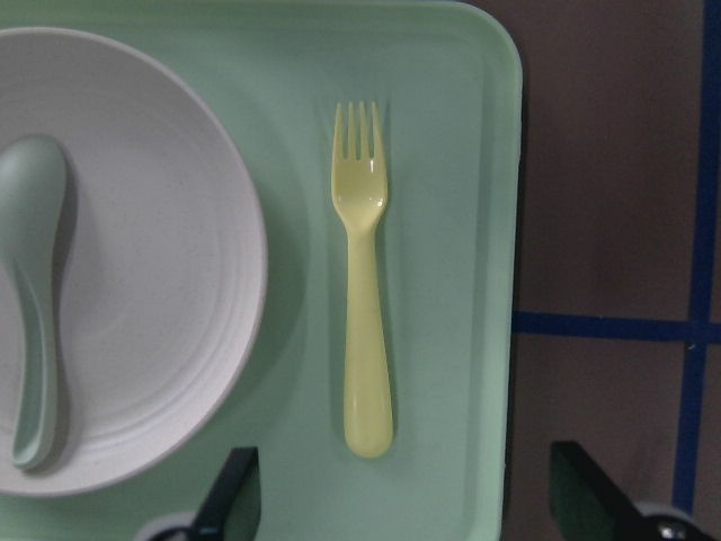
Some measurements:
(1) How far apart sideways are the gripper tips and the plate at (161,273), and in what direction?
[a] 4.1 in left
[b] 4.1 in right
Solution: [a] 4.1 in left
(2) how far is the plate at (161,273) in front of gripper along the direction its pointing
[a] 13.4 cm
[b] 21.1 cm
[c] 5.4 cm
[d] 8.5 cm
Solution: [d] 8.5 cm
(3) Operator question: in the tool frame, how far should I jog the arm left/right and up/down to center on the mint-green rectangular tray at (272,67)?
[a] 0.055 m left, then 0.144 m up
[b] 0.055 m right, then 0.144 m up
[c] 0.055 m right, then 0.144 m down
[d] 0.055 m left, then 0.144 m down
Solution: [a] 0.055 m left, then 0.144 m up
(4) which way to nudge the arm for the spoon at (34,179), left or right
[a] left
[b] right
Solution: [a] left
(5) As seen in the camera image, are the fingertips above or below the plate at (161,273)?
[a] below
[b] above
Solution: [a] below
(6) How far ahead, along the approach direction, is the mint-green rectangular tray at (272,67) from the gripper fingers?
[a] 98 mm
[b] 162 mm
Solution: [a] 98 mm
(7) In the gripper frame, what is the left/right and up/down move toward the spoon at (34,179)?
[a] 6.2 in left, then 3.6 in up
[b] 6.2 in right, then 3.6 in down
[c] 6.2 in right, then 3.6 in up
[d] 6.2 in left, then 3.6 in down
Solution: [a] 6.2 in left, then 3.6 in up
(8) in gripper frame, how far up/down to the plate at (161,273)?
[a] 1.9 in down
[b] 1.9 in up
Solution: [b] 1.9 in up
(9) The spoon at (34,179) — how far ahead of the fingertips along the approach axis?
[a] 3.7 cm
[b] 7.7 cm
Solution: [b] 7.7 cm
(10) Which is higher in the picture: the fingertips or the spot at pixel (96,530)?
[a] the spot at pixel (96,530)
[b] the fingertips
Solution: [b] the fingertips
